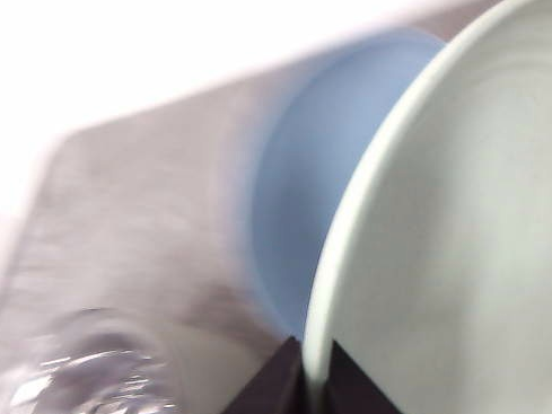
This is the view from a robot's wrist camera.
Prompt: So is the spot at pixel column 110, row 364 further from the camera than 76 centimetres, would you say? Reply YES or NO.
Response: NO

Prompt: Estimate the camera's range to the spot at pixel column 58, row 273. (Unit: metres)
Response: 0.739 metres

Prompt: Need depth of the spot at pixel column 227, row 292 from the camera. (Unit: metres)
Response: 0.513 metres

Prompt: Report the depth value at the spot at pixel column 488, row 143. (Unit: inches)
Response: 5.9 inches

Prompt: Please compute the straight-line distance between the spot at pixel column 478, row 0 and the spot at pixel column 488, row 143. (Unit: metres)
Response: 0.344 metres

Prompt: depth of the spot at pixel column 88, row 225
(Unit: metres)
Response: 0.737 metres

